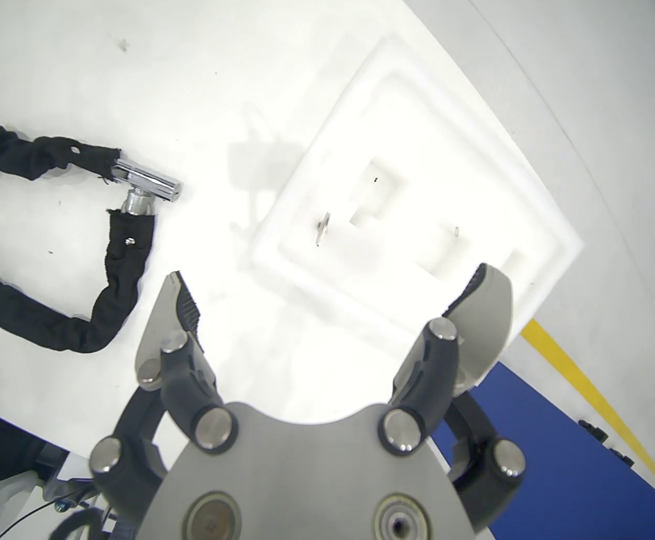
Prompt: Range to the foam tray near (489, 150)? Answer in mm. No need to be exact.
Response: 205 mm

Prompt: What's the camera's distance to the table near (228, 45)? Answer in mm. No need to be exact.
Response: 177 mm

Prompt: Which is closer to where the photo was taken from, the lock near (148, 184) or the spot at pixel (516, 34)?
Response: the lock near (148, 184)

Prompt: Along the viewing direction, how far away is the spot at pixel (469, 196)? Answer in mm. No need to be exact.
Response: 221 mm

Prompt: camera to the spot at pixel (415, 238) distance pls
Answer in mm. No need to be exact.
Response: 226 mm

